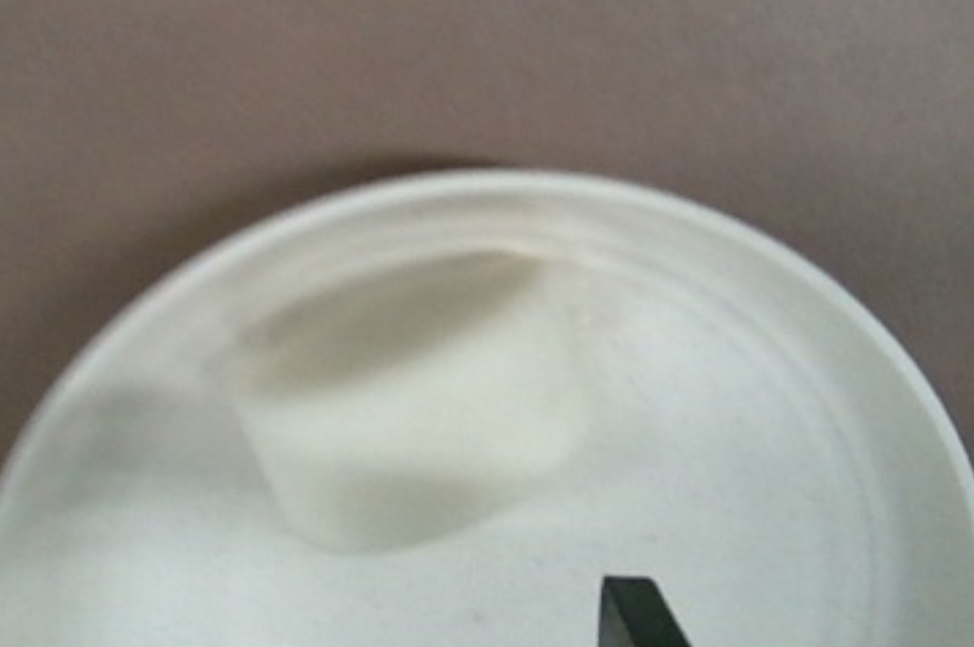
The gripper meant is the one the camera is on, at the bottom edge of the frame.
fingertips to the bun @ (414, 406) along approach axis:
4.6 centimeters.
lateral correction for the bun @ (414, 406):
Right.
